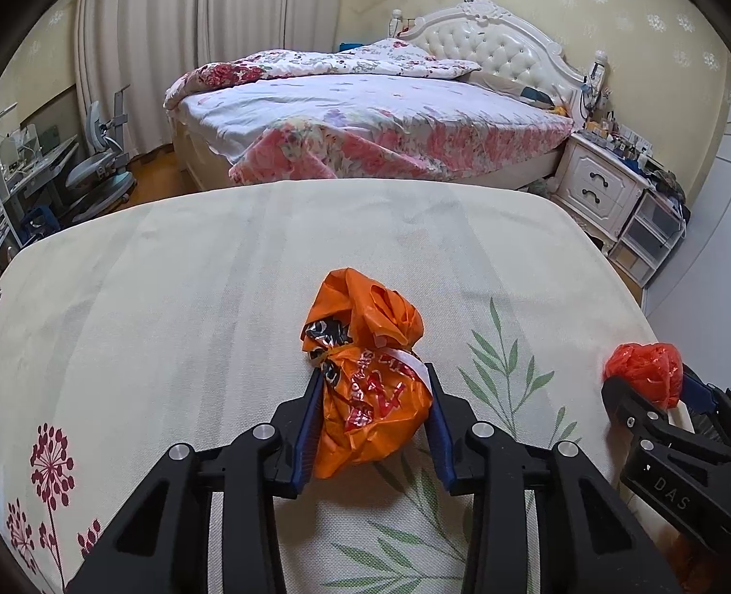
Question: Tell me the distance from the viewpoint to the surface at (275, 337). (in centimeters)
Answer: 14.1 cm.

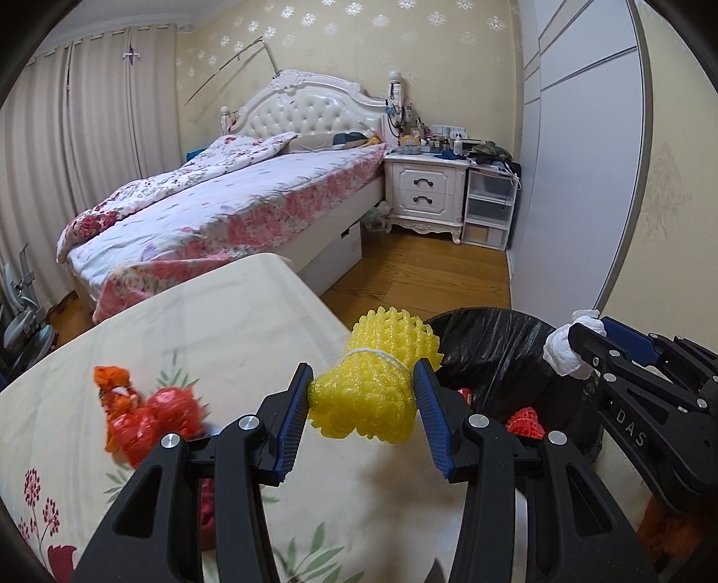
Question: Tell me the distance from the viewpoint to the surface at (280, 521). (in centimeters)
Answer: 12.0 cm.

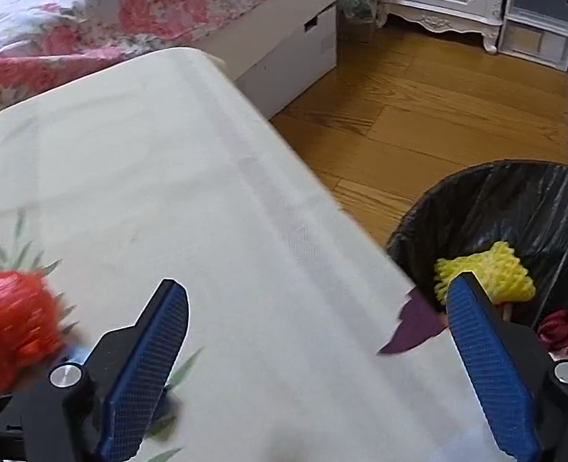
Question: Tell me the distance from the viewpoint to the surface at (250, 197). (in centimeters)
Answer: 23.1 cm.

